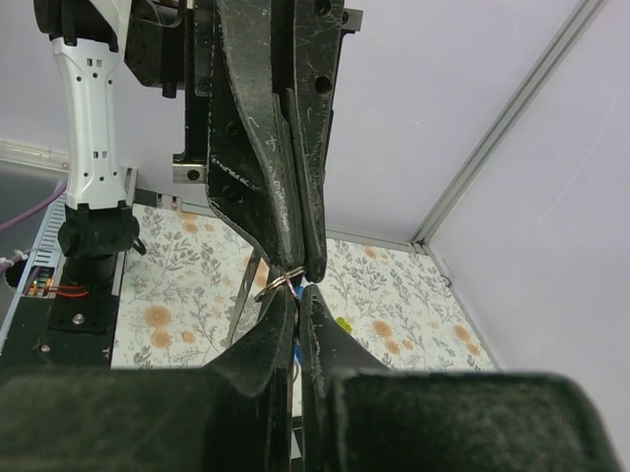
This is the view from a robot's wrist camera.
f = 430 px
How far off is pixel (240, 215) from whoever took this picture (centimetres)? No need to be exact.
about 19 cm
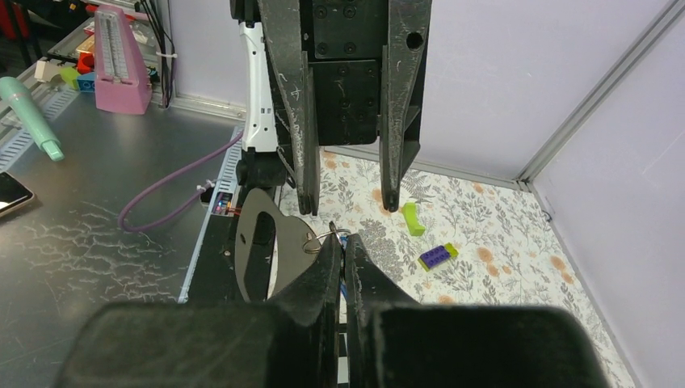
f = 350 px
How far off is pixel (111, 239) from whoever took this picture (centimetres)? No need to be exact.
about 56 cm
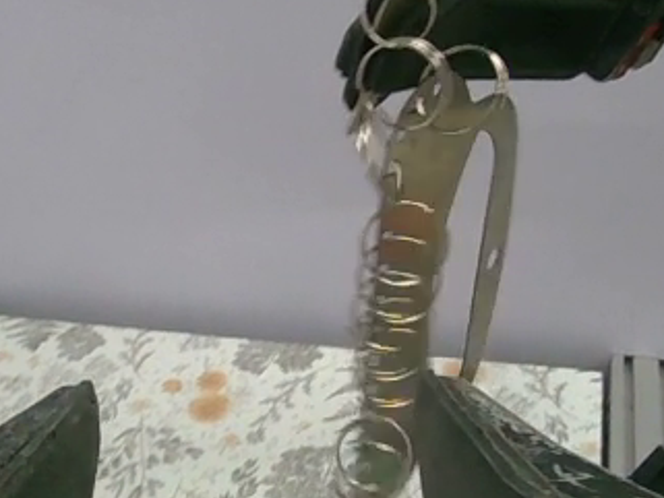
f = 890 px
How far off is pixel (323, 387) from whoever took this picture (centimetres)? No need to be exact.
about 83 cm
